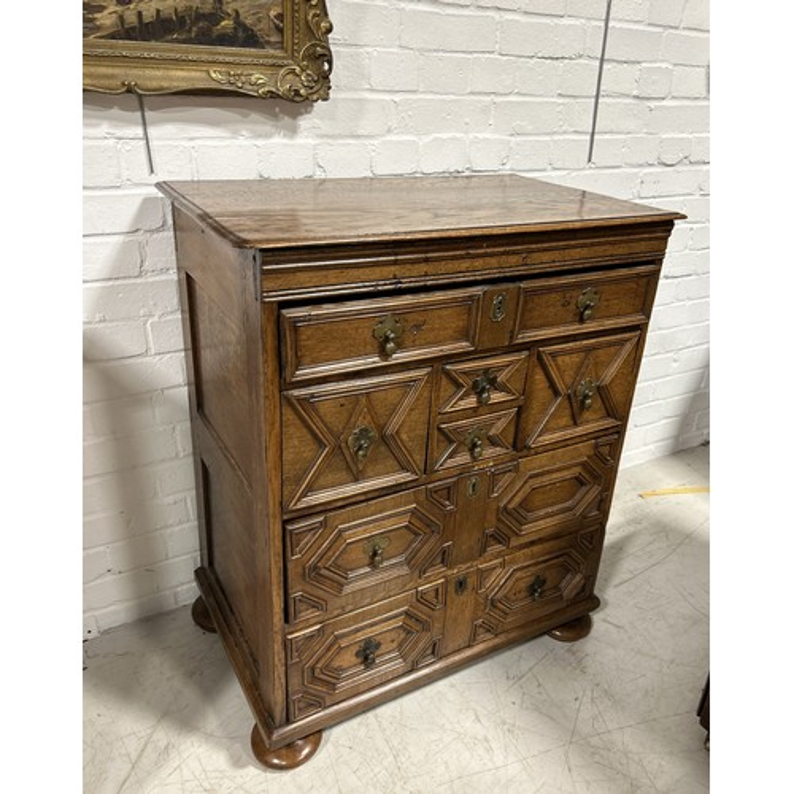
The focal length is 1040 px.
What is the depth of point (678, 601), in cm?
268.4
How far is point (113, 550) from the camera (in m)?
2.403
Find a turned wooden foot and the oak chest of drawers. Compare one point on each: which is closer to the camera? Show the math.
Turned wooden foot: pixel (286, 751), depth ≈ 212.3 cm
Oak chest of drawers: pixel (402, 424), depth ≈ 190.3 cm
Compare the depths: 190.3 < 212.3
Closer to the camera: oak chest of drawers
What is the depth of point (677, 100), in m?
2.750
